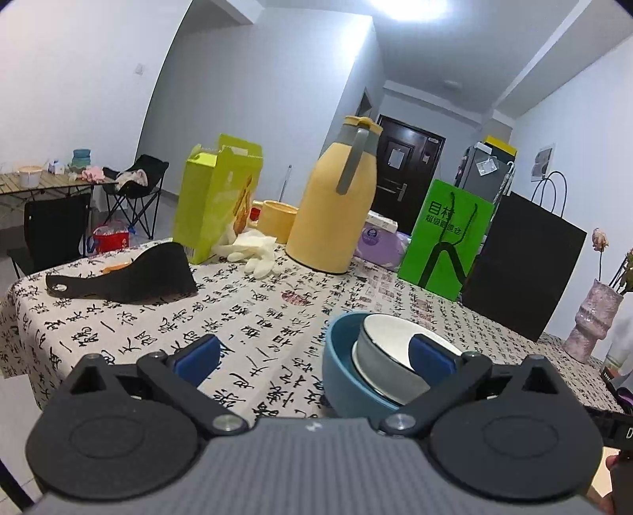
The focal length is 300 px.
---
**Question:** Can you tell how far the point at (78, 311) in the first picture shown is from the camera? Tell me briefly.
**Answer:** Approximately 0.24 meters.

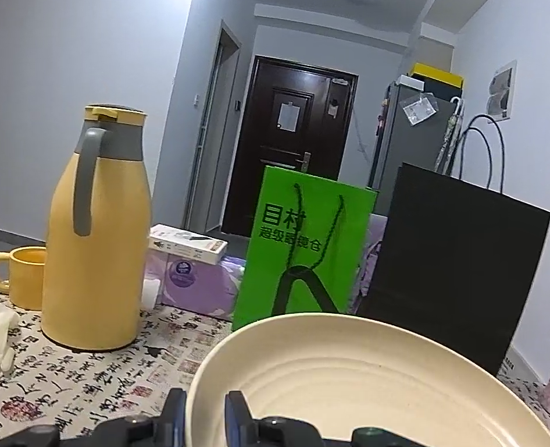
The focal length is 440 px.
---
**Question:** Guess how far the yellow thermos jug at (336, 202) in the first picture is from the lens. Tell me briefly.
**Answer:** 0.56 meters, roughly.

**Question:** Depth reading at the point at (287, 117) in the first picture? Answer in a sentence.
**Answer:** The point at (287, 117) in the first picture sits about 2.91 meters away.

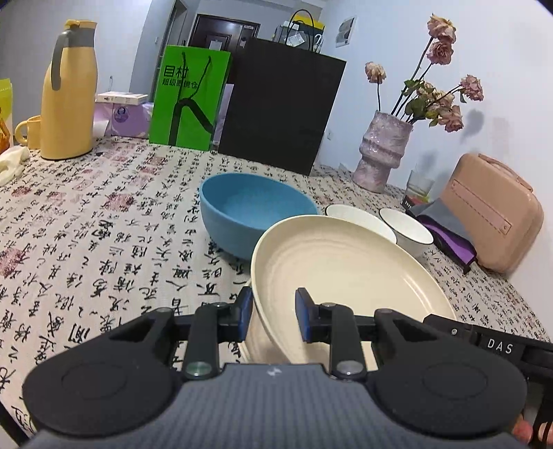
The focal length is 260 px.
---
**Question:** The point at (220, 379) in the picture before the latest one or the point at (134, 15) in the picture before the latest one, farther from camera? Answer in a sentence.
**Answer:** The point at (134, 15) in the picture before the latest one is more distant.

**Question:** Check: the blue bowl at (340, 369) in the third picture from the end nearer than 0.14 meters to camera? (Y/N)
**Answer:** N.

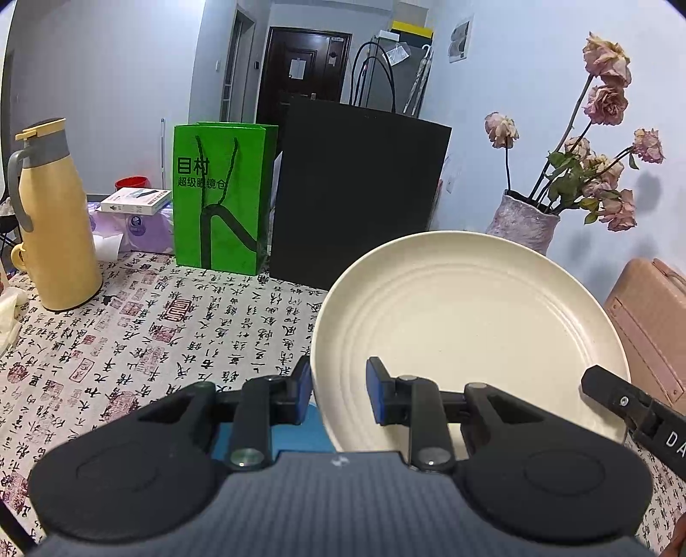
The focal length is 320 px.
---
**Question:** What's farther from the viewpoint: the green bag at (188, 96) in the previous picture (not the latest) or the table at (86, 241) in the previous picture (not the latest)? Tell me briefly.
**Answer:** Farther: the green bag

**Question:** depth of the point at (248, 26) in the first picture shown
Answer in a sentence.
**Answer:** I'd say 2.75 meters.

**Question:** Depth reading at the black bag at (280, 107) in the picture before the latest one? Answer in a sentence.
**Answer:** The depth is 0.61 meters.

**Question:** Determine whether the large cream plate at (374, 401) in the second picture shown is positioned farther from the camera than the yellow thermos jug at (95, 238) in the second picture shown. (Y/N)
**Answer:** N.

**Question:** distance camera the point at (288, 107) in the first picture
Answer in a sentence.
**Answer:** The camera is 2.87 meters from the point at (288, 107) in the first picture.

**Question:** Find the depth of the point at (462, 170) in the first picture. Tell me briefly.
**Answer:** Around 3.07 meters.

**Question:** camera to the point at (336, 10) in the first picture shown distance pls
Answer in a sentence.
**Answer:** The point at (336, 10) in the first picture shown sits about 2.46 meters away.

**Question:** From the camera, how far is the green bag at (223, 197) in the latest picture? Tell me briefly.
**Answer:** 0.51 meters.

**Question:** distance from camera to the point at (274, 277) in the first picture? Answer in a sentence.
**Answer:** It's roughly 0.51 meters from the lens.

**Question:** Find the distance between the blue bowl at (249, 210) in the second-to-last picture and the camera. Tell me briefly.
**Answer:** Looks like 0.39 meters.

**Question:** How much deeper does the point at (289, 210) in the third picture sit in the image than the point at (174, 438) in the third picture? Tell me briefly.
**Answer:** 0.34 meters farther.

